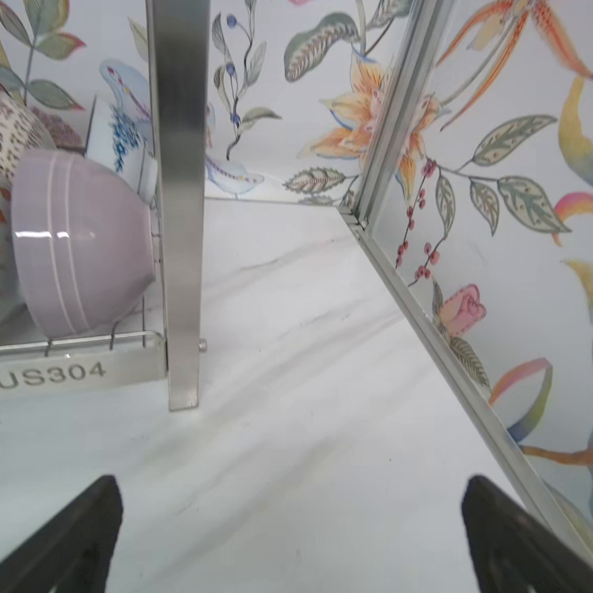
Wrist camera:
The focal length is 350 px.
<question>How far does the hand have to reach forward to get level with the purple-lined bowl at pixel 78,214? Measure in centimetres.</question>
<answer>14 cm forward.</answer>
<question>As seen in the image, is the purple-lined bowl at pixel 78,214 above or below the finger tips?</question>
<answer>The purple-lined bowl at pixel 78,214 appears above the finger tips in the image.</answer>
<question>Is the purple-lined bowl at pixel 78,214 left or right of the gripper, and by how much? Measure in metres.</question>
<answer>That's 0.12 m to the left.</answer>
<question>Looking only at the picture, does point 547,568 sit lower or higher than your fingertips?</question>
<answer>In the picture, point 547,568 appears lower than the fingertips.</answer>
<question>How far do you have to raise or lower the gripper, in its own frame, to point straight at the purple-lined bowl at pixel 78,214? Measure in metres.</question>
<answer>Move 0.04 m up.</answer>
